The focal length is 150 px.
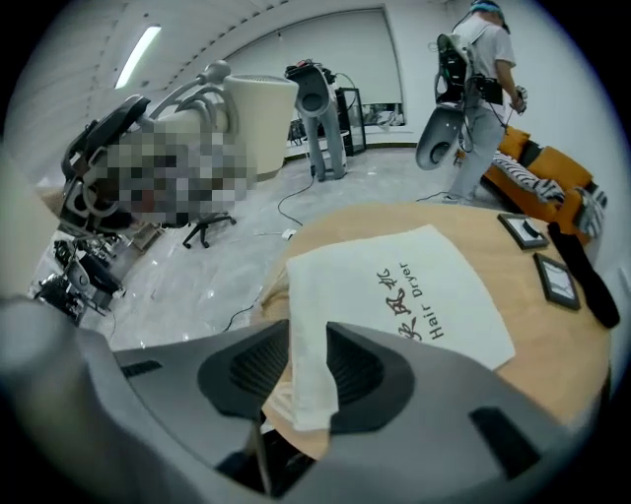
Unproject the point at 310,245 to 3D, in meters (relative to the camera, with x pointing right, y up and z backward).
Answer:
(0.004, 0.013, -0.309)

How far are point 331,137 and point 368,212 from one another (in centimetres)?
130.4

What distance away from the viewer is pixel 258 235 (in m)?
1.189

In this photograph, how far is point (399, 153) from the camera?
5.855ft

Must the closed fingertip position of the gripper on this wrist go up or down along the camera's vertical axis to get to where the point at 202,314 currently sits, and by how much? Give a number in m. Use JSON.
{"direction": "down", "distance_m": 0.354}

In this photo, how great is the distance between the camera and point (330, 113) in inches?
40.14

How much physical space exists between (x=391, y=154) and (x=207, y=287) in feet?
9.010

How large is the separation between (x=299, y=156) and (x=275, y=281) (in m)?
3.021

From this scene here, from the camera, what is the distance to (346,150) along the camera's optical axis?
1.991 meters

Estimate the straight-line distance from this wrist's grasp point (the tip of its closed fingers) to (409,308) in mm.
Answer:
134

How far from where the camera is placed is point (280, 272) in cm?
27.0

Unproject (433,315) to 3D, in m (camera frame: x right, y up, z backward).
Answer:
(0.146, -0.074, -0.136)

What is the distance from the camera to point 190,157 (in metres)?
0.093

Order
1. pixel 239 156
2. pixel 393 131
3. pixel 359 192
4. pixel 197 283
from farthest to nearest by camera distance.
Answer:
pixel 393 131 > pixel 359 192 > pixel 197 283 > pixel 239 156

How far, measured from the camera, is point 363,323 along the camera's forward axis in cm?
15.3

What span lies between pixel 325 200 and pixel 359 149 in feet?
5.132

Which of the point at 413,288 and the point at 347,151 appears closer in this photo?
the point at 413,288

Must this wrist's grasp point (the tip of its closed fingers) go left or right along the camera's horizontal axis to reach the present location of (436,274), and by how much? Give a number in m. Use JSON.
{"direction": "right", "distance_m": 0.184}

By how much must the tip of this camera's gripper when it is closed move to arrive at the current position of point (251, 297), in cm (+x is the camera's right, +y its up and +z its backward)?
(-32.0, -21.3, -71.0)

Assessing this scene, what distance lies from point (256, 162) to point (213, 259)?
1.267 m

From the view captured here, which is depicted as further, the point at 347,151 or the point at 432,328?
the point at 347,151

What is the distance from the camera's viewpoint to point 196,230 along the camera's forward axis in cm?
138.4

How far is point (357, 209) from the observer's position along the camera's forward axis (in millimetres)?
345

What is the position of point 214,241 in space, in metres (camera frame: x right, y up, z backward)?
(-0.925, 0.103, -1.331)

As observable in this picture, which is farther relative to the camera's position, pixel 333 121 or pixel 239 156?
pixel 333 121

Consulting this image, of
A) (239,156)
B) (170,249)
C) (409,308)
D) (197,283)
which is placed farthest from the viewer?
(170,249)

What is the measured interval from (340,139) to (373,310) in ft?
5.177
